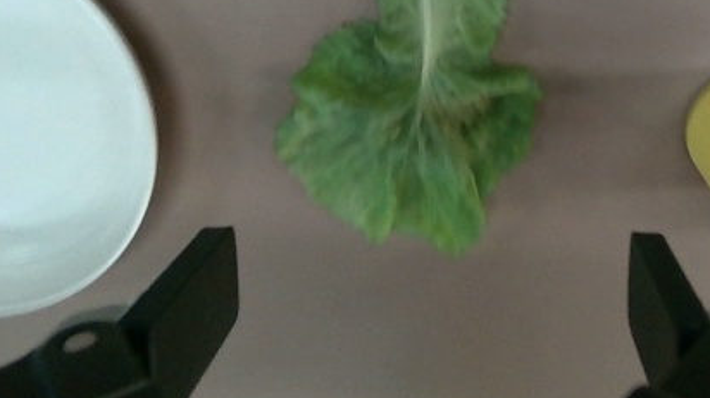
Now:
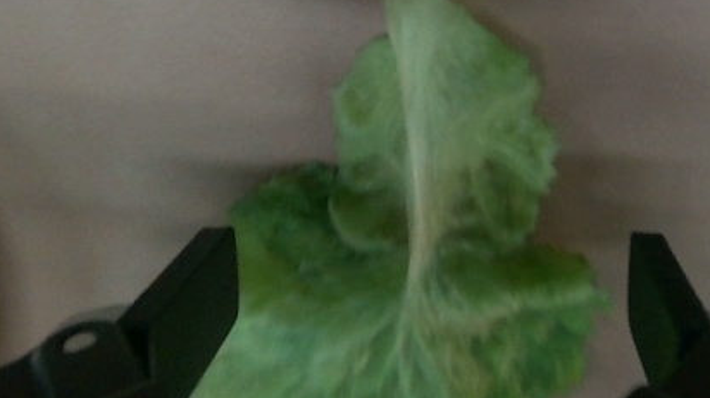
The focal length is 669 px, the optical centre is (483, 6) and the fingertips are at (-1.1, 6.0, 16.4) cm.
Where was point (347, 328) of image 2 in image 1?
[386, 109]
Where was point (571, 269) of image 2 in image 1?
[516, 71]
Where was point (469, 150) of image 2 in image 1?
out of view
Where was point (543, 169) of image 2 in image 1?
[498, 13]
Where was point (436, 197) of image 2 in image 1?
[436, 26]
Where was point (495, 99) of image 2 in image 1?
out of view
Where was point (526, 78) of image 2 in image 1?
out of view
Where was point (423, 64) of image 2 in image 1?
out of view
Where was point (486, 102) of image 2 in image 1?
out of view
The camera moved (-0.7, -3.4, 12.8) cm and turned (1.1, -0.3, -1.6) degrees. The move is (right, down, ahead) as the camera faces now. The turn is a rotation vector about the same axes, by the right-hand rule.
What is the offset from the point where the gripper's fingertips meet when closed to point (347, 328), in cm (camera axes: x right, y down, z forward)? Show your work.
In image 1: (386, 109)
Lens distortion: small
Without the rotation = (386, 109) rotated by (-1.1, 0.3, 1.6) degrees = (386, 119)
Shift in y = 119 - 328 = -209 px
Pixels from centre = 119 - 6 = 113 px
Depth = (focal length * move down - pixels from centre * move ahead) / shift = (669 * (-3.4) - 113 * 12.8) / (-209) = (-2274.6 - 1446.4) / (-209) = -3721 / (-209) = 17.8 cm
Right of the camera = (x - centre x) * depth / focal length = (347 - 483) * 17.8 / 669 = -3.6 cm
Down from the camera = (y - centre y) * depth / focal length = (328 - 6) * 17.8 / 669 = 8.6 cm
Offset = (right, down, depth) - fingertips = (-3.6, 8.6, 17.8) - (-1.1, 6.0, 16.4) = (-2.5, 2.6, 1.4) cm
Between the fingers? no
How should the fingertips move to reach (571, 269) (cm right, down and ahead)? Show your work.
In image 1: (516, 71)
Lens distortion: small
Without the rotation = (516, 71) rotated by (-1.1, 0.3, 1.6) degrees = (518, 85)
Shift in y = 85 - 269 = -184 px
Pixels from centre = 85 - 6 = 79 px
Depth = (focal length * move down - pixels from centre * move ahead) / shift = (669 * (-3.4) - 79 * 12.8) / (-184) = (-2274.6 - 1011.2) / (-184) = -3285.8 / (-184) = 17.9 cm
Right of the camera = (x - centre x) * depth / focal length = (571 - 483) * 17.9 / 669 = 2.4 cm
Down from the camera = (y - centre y) * depth / focal length = (269 - 6) * 17.9 / 669 = 7.0 cm
Offset = (right, down, depth) - fingertips = (2.4, 7.0, 17.9) - (-1.1, 6.0, 16.4) = (3.5, 1.0, 1.5) cm
Between the fingers? maybe
